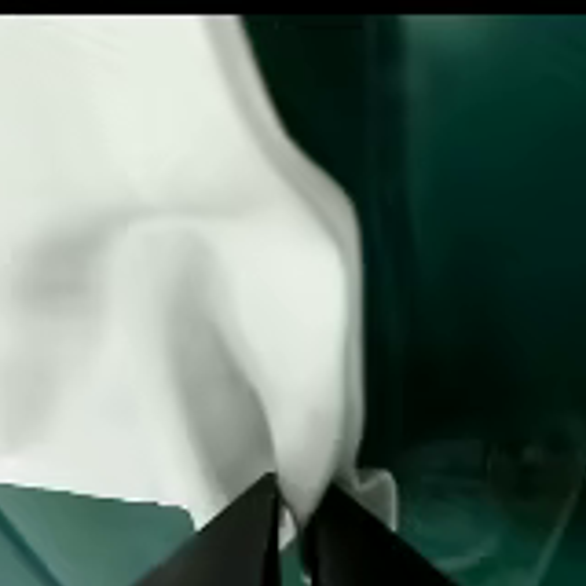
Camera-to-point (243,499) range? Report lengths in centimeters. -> 14.8 centimetres
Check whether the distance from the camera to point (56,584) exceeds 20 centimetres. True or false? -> True
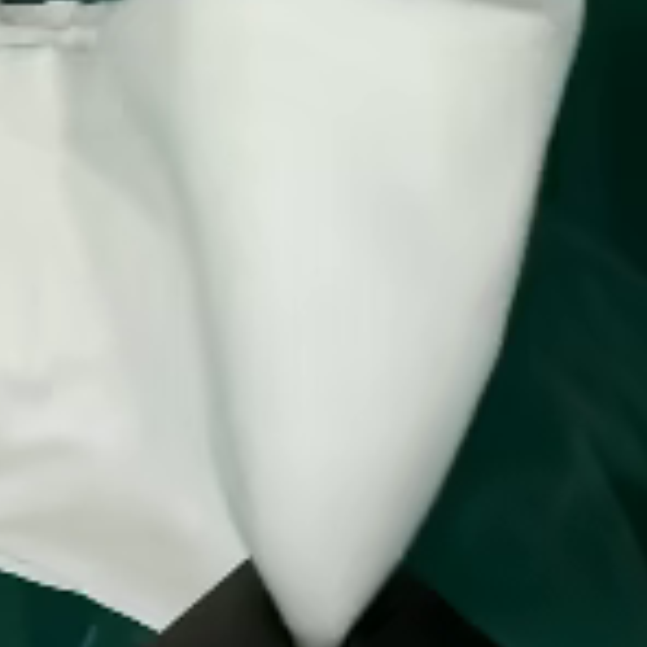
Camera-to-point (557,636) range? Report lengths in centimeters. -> 28.6 centimetres
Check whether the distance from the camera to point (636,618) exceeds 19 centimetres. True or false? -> True
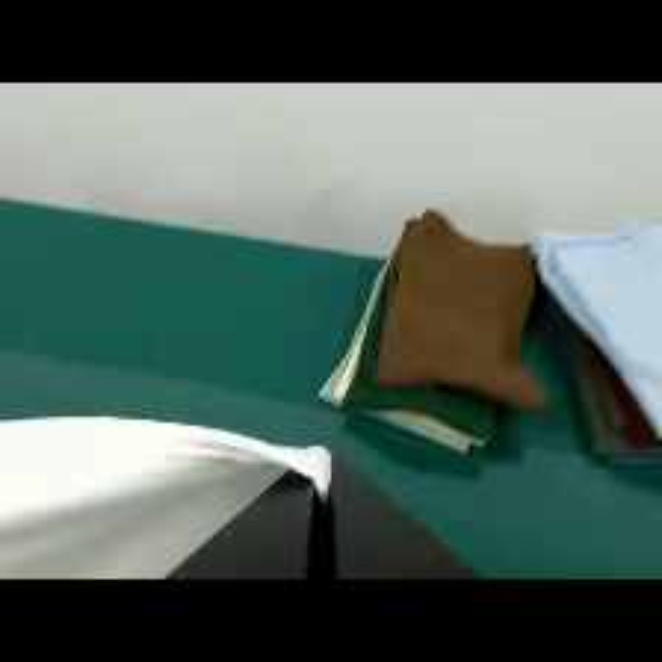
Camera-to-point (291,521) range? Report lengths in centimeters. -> 12.6 centimetres
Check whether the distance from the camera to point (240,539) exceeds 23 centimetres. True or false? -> False
